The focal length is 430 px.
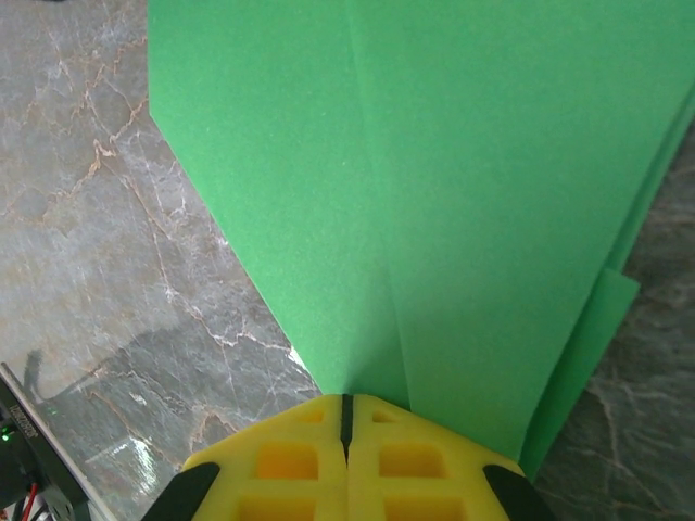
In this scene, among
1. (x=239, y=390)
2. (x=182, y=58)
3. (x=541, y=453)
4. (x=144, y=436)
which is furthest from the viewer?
(x=144, y=436)

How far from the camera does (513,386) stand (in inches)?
2.67

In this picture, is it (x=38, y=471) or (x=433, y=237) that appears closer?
(x=433, y=237)

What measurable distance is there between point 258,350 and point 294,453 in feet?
0.148

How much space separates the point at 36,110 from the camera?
0.162 m

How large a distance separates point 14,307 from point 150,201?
0.752 ft

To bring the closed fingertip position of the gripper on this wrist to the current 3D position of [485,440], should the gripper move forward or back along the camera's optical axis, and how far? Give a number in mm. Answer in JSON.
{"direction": "back", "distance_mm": 19}

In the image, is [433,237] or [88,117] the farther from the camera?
[88,117]

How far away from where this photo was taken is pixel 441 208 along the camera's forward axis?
0.067 meters

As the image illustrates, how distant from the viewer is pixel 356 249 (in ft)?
0.263

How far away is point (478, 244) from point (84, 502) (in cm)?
37.2

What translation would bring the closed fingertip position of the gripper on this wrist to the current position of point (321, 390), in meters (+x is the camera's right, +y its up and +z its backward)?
(-0.007, 0.005, -0.004)

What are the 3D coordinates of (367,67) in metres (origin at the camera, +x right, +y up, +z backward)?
(0.003, 0.031, -0.068)

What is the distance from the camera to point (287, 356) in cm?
10.5

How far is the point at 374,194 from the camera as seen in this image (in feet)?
0.244

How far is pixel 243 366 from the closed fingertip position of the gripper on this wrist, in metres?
0.040

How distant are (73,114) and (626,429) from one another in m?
0.173

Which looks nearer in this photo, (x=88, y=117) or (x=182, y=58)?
(x=182, y=58)

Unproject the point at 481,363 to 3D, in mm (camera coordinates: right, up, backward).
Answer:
(21, -17, -70)

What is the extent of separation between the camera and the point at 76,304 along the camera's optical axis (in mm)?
197

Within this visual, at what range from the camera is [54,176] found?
0.169 metres

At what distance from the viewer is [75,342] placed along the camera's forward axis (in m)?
0.215

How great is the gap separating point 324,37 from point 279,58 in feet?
0.036

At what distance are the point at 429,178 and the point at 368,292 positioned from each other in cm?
2.5

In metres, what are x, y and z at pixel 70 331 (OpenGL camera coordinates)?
(-0.144, -0.038, -0.215)

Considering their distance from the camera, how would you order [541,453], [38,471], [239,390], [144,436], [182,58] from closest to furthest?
[541,453] → [182,58] → [239,390] → [144,436] → [38,471]

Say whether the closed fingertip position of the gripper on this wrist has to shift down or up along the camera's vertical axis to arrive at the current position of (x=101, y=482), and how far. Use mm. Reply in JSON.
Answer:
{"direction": "down", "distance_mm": 106}
